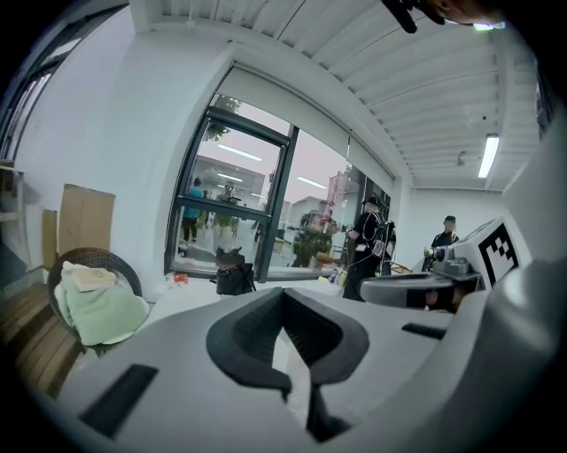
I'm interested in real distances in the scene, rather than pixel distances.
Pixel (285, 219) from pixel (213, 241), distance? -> 0.79 metres
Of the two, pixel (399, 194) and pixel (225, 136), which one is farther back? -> pixel (399, 194)
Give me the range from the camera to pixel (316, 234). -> 1.73 metres
